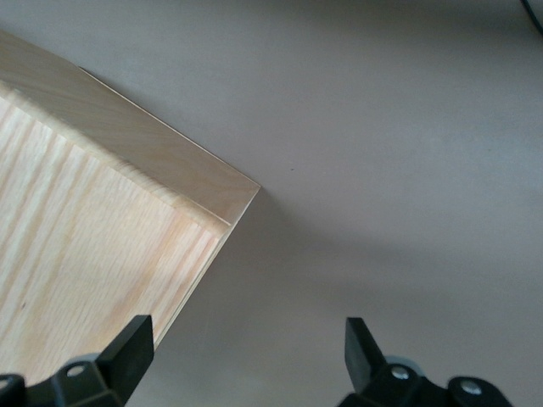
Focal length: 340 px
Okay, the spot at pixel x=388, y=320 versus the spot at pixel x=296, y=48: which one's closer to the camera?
the spot at pixel x=296, y=48
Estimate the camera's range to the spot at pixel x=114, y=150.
about 23.2 centimeters
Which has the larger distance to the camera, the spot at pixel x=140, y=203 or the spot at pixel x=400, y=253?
the spot at pixel x=400, y=253
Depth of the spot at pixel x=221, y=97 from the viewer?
about 45.8 centimeters
